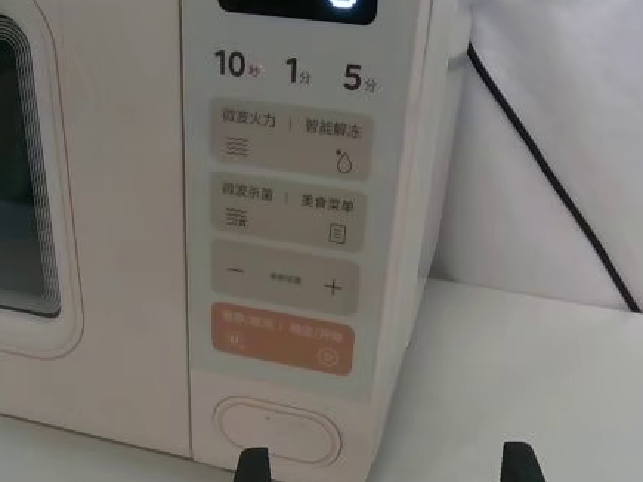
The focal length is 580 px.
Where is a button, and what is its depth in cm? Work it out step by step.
Pixel: (274, 432)
Endpoints: (214, 417), (340, 444)
Apparent size = √((340 - 214)² + (444 - 417)²) = 129 px
Real size ≈ 5.6 cm
Distance = focal length · real size / apparent size = 580 · 5.6 / 129 = 25.2 cm
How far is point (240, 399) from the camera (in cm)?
24.4
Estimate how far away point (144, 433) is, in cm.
26.7
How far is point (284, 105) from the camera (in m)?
0.193
